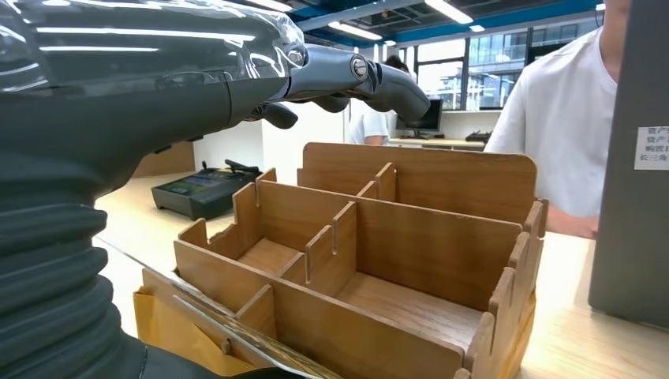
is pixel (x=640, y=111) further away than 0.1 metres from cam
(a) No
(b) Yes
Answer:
b
